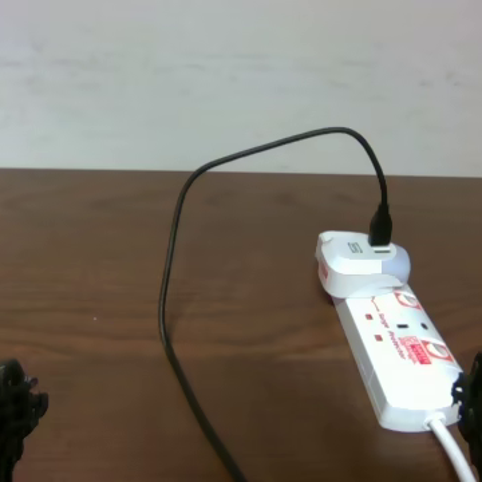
**Would the socket at (396, 351) be left of centre in a horizontally flipped copy of this image?**
yes

**Rotating the picture 90 degrees counterclockwise, which would sit farther left, the white adapter at (362, 261) or the socket at (396, 351)?**
the white adapter

